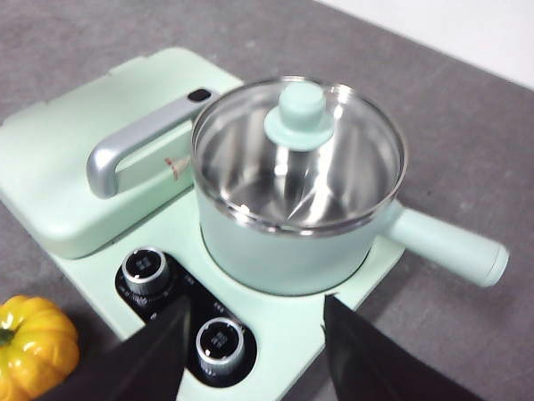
Sorting the pumpkin at (20, 346) and the knob at (144, 268) by pixel row counted from the top, largest first, which ends up first in the list: the pumpkin at (20, 346) or the knob at (144, 268)? Format: JSON
Answer:
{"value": "the pumpkin"}
After swapping the positions of the knob at (144, 268) and the pumpkin at (20, 346) in an editor, which side of the pumpkin at (20, 346) is the knob at (144, 268) on, left or right? Format: JSON
Answer:
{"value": "left"}
If this photo were flipped horizontally, which side of the knob at (144, 268) would the pumpkin at (20, 346) appear on, left or right? Format: JSON
Answer:
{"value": "right"}
